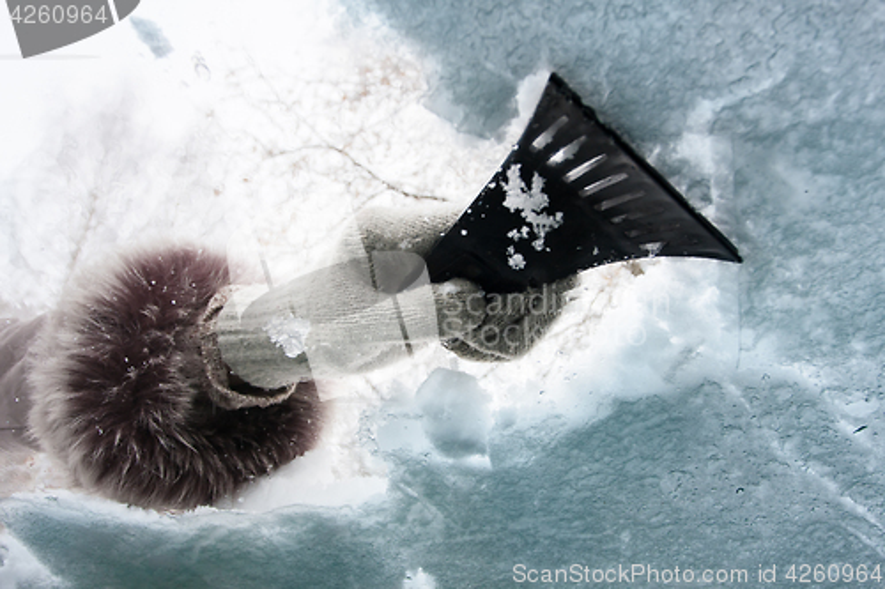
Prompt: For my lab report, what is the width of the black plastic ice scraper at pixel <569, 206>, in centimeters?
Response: The black plastic ice scraper at pixel <569, 206>: about 11.0 centimetres.

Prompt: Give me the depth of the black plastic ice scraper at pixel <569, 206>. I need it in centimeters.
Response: Roughly 25.2 centimetres.

